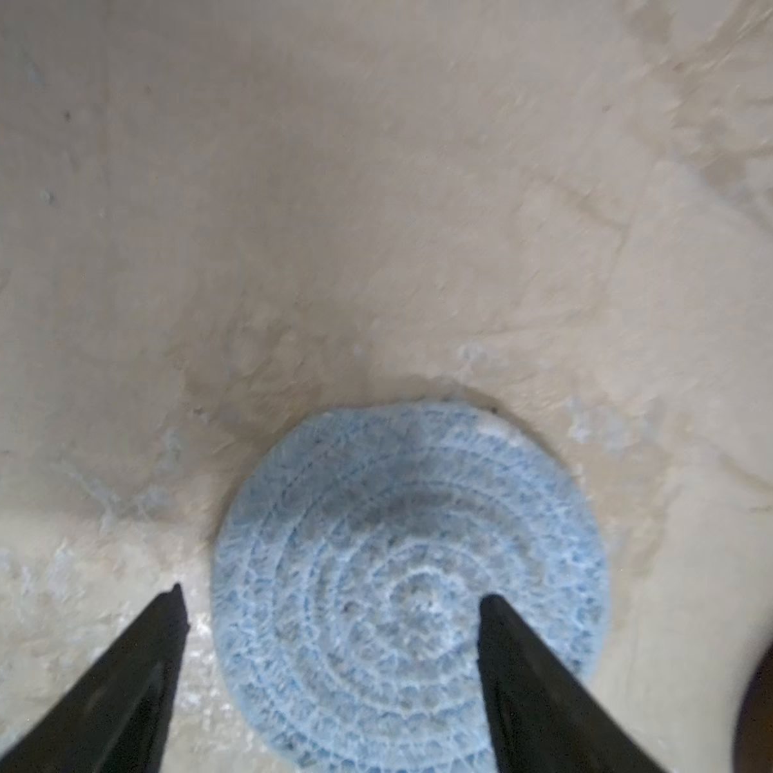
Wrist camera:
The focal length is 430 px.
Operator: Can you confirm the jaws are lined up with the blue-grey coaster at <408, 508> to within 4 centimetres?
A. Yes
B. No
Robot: A.
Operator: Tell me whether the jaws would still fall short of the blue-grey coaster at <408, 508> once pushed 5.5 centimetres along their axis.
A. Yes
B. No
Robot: B.
